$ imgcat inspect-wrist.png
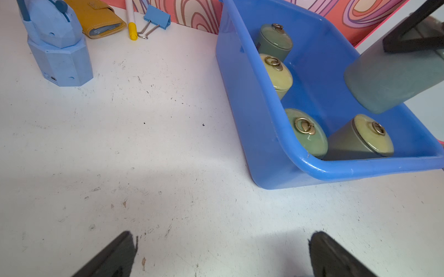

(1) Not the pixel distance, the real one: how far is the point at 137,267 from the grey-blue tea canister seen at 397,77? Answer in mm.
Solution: roughly 354 mm
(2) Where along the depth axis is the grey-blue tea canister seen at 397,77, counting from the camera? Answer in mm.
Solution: roughly 221 mm
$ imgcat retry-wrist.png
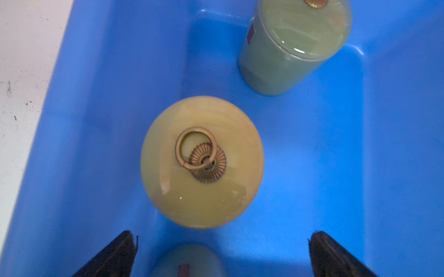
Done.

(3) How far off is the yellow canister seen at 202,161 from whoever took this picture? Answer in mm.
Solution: roughly 108 mm
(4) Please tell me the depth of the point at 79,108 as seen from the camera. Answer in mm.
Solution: roughly 80 mm
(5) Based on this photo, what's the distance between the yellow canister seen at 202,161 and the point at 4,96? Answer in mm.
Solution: roughly 229 mm
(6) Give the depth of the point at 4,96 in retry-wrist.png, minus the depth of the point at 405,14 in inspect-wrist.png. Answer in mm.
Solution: -337 mm
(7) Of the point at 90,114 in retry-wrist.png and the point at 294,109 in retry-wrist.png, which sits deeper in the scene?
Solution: the point at 294,109 in retry-wrist.png
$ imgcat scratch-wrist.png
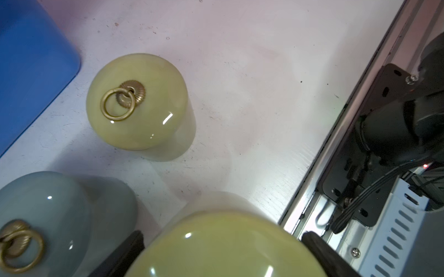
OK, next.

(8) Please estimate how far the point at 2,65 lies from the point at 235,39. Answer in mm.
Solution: roughly 246 mm
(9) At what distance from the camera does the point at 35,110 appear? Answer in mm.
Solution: roughly 219 mm
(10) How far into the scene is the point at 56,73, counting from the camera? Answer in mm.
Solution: roughly 213 mm
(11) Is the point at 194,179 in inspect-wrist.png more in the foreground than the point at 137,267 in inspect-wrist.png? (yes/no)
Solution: no
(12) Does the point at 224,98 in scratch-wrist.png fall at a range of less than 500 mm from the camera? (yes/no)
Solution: yes
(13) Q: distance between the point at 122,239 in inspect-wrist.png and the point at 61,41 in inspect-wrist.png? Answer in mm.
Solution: roughly 249 mm
